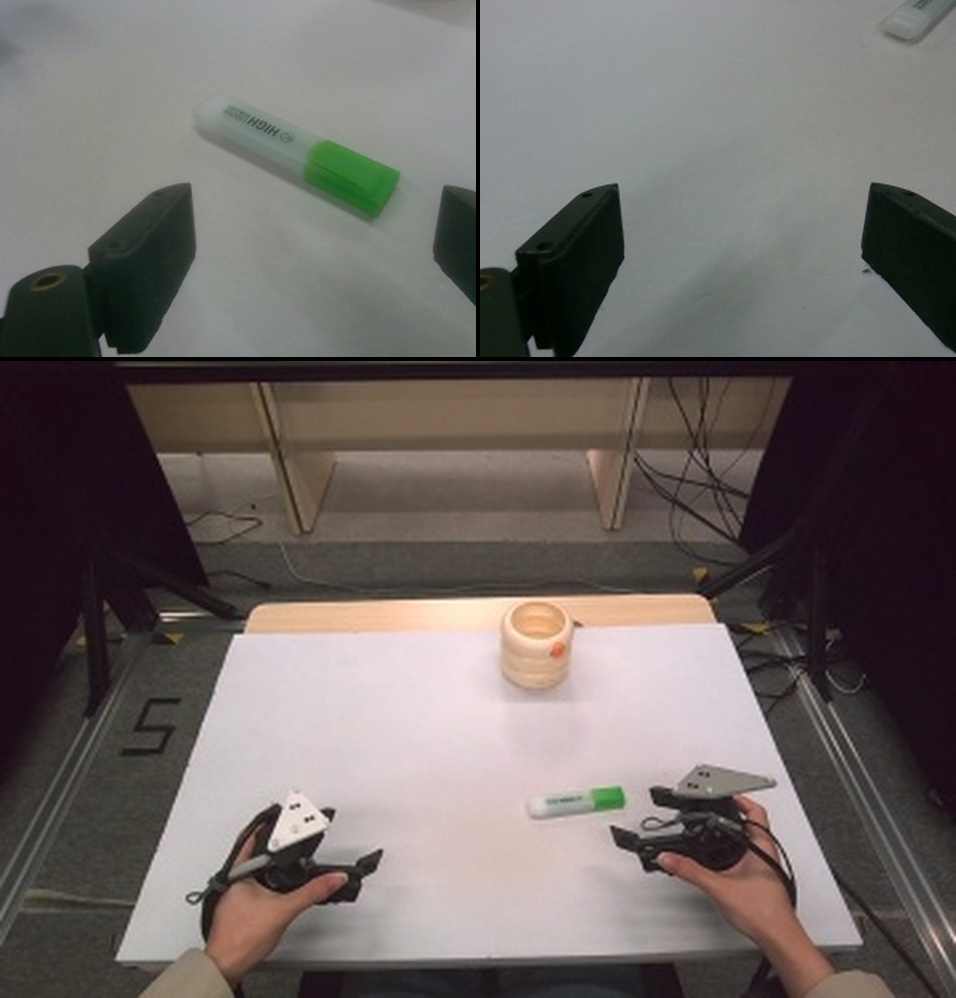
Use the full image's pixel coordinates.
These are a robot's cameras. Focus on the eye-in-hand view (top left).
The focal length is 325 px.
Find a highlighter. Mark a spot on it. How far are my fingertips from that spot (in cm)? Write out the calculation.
Where the fingertips would meet: pixel (310, 197), depth ≈ 11.2 cm
Highlighter: pixel (298, 157), depth ≈ 16.5 cm
Ahead = object depth − fingertip depth = 16.5 − 11.2 = 5.3 cm
Right of the fingertips ≈ -0.2 cm
Down from the fingertips ≈ -1.7 cm
Total distance = √(ahead² + right² + down²) = √(5.3² + (-0.2)² + (-1.7)²) = 5.6 cm
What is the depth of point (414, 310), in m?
0.13
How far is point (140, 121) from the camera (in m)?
0.21
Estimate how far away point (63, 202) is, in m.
0.18
